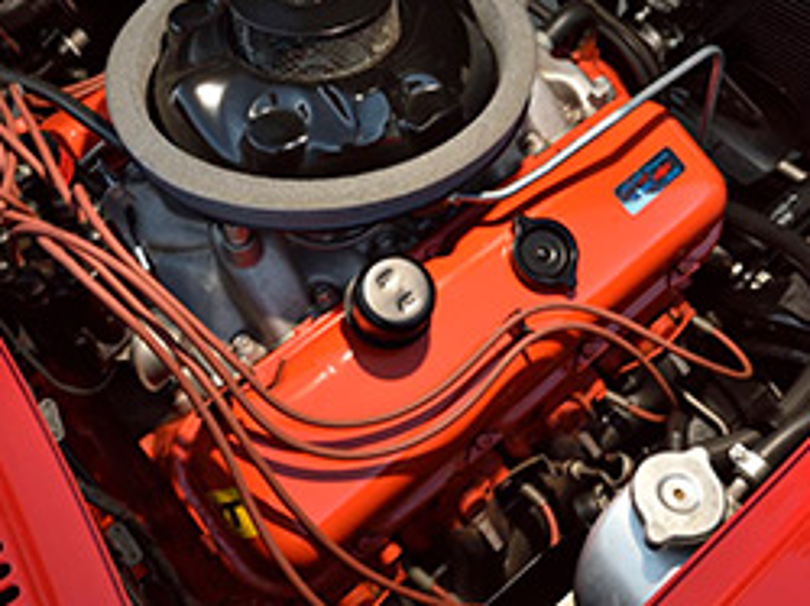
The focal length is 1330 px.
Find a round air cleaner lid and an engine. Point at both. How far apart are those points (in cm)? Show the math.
Round air cleaner lid: pixel (322, 79), depth ≈ 119.0 cm
Engine: pixel (348, 254), depth ≈ 125.4 cm
Gap across the image ≈ 16.2 cm
Depth gap = 125.4 − 119.0 = 6.4 cm
Distance = √(gap across the image² + depth gap²) = √(16.2² + 6.4²) = 17.4 cm
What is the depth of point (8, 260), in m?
1.324
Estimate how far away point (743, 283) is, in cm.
149.6
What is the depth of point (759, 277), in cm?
149.6
